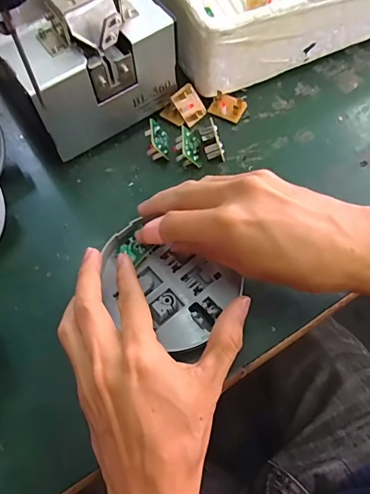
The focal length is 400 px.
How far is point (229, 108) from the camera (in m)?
0.35
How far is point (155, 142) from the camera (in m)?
0.34
